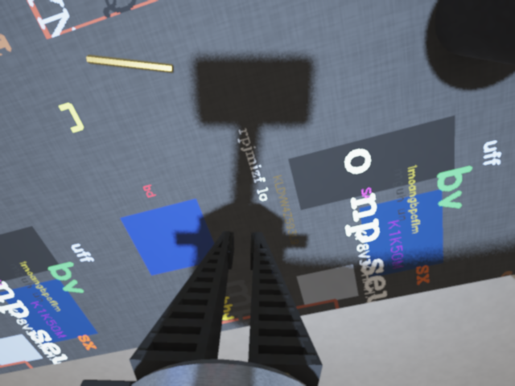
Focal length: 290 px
> Estimate the left/right move needed to align the gripper with the driver bit at column 129, row 63. Measure in inches.
2.8 inches left
> Verify: TCP axis passes within 2 inches of the surface at column 265, row 163. (yes/no)
yes
> Q: how far are the fingertips from the surface at column 481, row 174, in inches?
7.1 inches
> Please tell me how far I should go up or down in the end effector's frame to center on the driver bit at column 129, row 63. Measure in inches.
3.4 inches up
> How do I reposition the tool tip sideways and up or down so it's aimed at the surface at column 6, row 132, in inches?
6.5 inches left and 1.7 inches up
> What forward advance puts the fingertips level with the driver bit at column 129, row 63, in inches?
2.4 inches
> Along the tool's pointing axis, how far past the tip is the surface at column 265, row 163, in inches?
2.3 inches
> What's the approach-axis offset to the surface at column 6, row 132 from the fingertips, in inches?
2.3 inches
